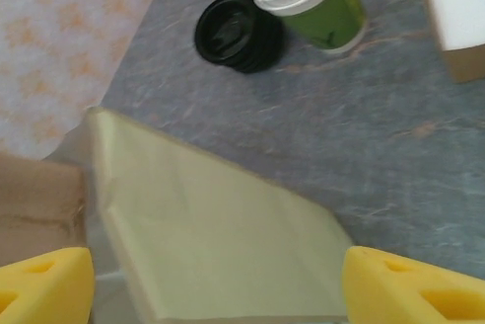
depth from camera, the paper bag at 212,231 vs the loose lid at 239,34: closer
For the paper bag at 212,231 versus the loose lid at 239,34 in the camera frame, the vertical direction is down.
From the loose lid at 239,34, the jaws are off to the left as seen in the photo.
